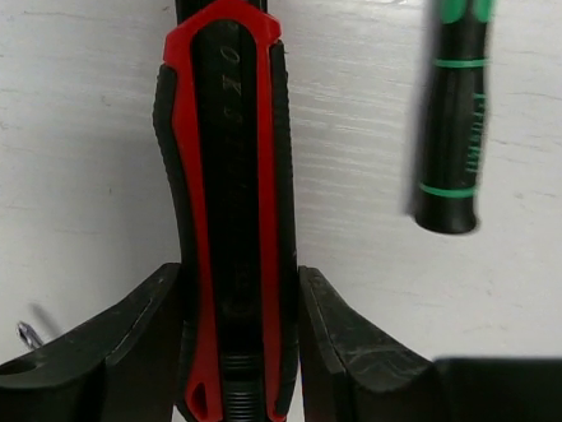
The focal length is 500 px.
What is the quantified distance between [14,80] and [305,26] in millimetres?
81

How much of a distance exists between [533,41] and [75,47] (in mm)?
126

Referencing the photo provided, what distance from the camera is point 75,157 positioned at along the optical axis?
14.6 centimetres

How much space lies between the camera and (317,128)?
14.8 cm

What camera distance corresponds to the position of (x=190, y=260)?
0.134 meters

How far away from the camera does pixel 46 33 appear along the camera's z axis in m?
0.130

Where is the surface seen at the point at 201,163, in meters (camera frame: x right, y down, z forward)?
(-0.020, -0.012, 0.125)

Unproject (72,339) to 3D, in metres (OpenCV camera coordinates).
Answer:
(-0.038, 0.023, 0.088)

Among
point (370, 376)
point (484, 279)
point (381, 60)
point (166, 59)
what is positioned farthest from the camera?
point (484, 279)

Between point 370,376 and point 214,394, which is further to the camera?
point 214,394

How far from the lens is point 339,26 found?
0.136 metres

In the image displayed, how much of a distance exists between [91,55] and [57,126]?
2.3cm

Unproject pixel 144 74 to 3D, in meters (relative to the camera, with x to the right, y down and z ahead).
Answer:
(-0.038, -0.038, 0.137)

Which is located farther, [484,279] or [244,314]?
[484,279]

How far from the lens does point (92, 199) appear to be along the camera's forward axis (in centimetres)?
15.2

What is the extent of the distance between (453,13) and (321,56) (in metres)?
0.035

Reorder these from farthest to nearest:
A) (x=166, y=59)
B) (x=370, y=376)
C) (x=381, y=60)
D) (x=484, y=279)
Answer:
(x=484, y=279) > (x=381, y=60) > (x=166, y=59) > (x=370, y=376)

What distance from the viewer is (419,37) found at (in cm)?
13.9

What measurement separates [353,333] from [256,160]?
5.2cm

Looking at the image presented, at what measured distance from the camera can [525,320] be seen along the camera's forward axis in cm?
18.7

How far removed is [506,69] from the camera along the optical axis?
146 mm

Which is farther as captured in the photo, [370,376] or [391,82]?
[391,82]

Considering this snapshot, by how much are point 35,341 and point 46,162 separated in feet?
0.224
